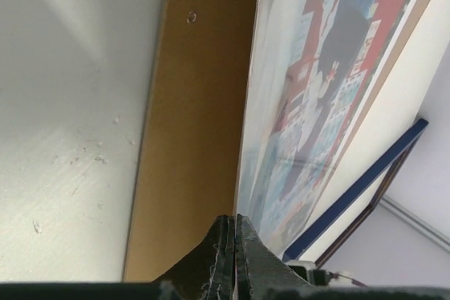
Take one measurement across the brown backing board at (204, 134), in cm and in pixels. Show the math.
Physical span ≈ 4.2 cm
Opposite edges: (145, 126), (239, 139)
Apparent span = √((239 − 145)² + (139 − 126)²) = 95 px
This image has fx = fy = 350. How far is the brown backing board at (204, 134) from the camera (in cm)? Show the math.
Depth = focal length × physical span / apparent span = 350 × 4.2 / 95 = 15.5 cm
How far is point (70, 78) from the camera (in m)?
0.122
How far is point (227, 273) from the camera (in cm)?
8.6
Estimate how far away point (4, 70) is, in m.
0.106
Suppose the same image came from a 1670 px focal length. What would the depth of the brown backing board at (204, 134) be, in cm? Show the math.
Depth = focal length × physical span / apparent span = 1670 × 4.2 / 95 = 73.8 cm
